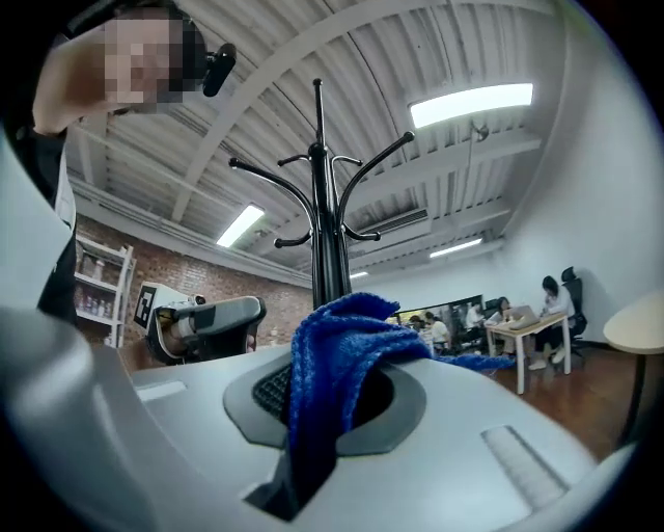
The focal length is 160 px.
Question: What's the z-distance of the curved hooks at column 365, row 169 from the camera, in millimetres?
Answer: 266 mm

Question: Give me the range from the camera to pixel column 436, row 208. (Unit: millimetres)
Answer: 2569 mm

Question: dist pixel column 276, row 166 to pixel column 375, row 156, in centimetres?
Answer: 122.2 cm

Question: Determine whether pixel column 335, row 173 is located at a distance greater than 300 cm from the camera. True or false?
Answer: False

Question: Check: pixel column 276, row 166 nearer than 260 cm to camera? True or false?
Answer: True

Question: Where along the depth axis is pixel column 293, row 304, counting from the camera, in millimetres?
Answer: 4187 mm

